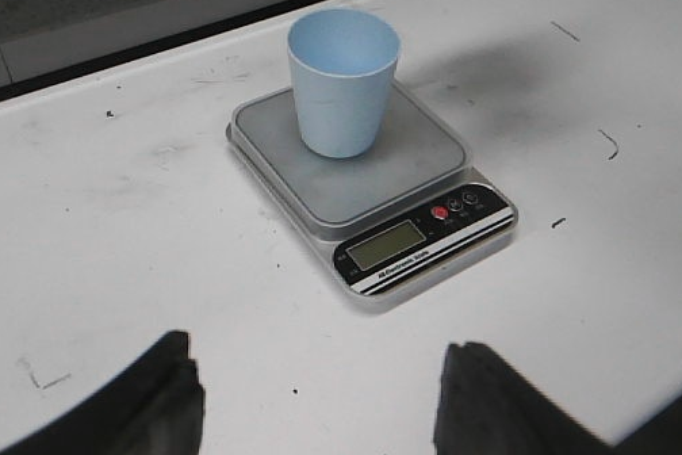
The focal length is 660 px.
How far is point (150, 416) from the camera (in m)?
0.091
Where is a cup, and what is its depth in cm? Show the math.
Position in the image: (345, 50)
Opposite edges: (343, 8), (343, 157)
Size in pixels = 157 − 8 = 149 px
True size ≈ 10.1 cm
Distance from the camera = focal length × true size / size in pixels = 660 × 10.1 / 149 = 44.7 cm
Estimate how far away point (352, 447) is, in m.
0.379
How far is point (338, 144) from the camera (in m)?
0.461
